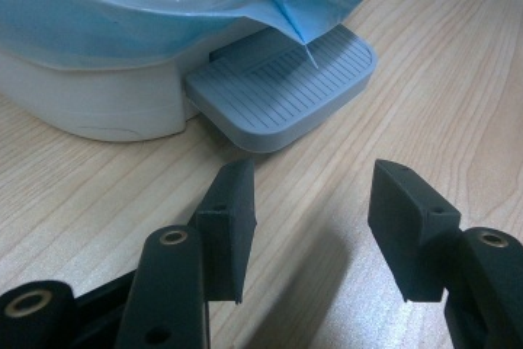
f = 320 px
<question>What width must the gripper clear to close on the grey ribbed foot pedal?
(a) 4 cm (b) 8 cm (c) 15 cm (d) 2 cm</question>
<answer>(a) 4 cm</answer>
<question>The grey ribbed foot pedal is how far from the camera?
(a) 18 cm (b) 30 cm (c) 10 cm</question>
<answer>(c) 10 cm</answer>
